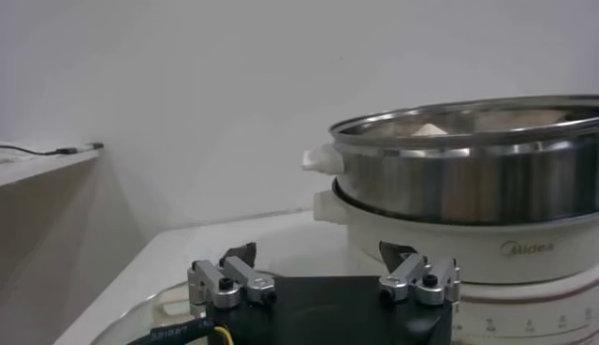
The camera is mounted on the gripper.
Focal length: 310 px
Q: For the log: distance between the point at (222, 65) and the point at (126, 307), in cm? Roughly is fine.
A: about 46 centimeters
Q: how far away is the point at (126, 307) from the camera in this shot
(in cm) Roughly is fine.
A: about 44 centimeters
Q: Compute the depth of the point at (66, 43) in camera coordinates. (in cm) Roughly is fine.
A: about 60 centimeters
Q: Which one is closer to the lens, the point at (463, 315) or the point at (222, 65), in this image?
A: the point at (463, 315)
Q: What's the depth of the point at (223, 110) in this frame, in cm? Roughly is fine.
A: about 65 centimeters
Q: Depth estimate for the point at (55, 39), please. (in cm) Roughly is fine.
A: about 59 centimeters
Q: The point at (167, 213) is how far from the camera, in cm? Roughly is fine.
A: about 70 centimeters
